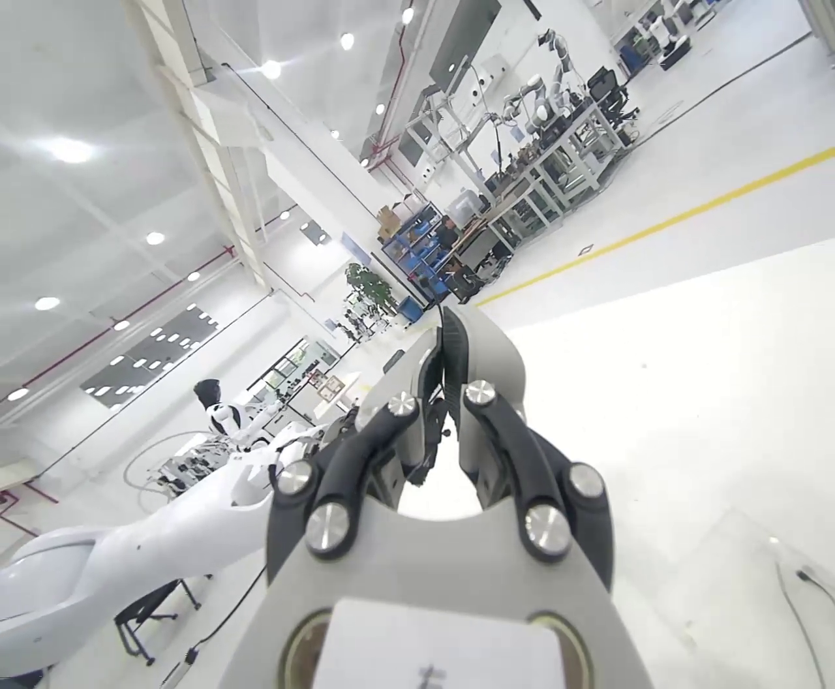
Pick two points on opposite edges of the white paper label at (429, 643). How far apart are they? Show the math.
True span ≈ 3.5 cm
Edge pixels: (324, 643), (558, 643)
Span in the image = 558 − 324 = 234 px
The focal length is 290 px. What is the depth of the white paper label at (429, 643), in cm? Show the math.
Depth = focal length × true span ÷ span in the image = 290 × 3.5 ÷ 234 = 4.3 cm
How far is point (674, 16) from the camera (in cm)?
460.8
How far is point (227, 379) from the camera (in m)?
6.004
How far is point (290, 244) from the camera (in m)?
6.453
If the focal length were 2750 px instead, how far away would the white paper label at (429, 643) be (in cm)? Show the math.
Depth = focal length × true span ÷ span in the image = 2750 × 3.5 ÷ 234 = 41.1 cm
